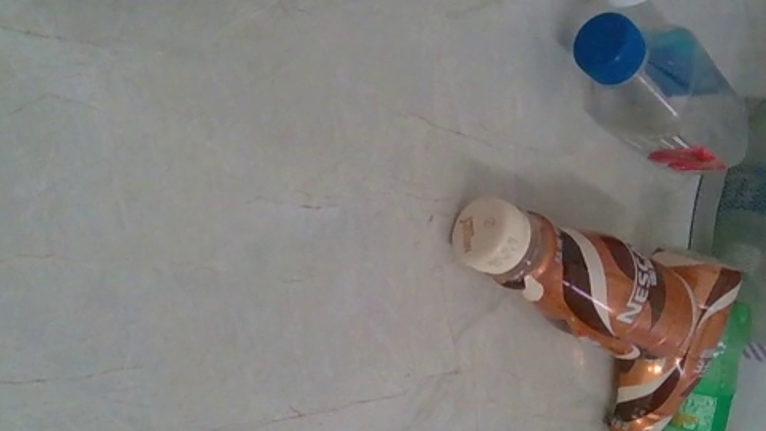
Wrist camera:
Pick the farther one: the label located at column 762, row 190 or the blue-capped bottle located at column 663, row 96. Tell me briefly. Looks like the label.
What distance separates the blue cap located at column 609, row 48 from the camera? Tell me briefly. It's about 29.5cm away.
Looking at the picture, what's the actual width of the blue cap located at column 609, row 48? Tell me briefly. It measures about 3.4cm.
